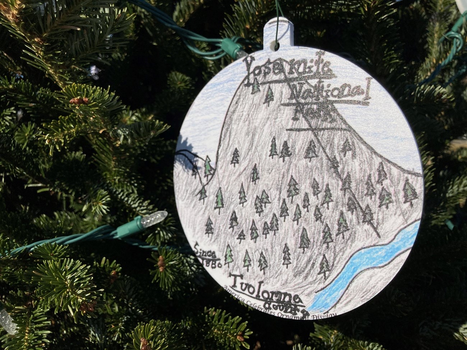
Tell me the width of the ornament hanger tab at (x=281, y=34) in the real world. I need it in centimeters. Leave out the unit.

1.7

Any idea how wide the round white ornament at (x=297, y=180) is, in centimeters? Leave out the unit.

11.5

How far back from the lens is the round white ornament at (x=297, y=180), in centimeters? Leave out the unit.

27.0

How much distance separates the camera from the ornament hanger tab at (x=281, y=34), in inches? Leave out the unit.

10.8

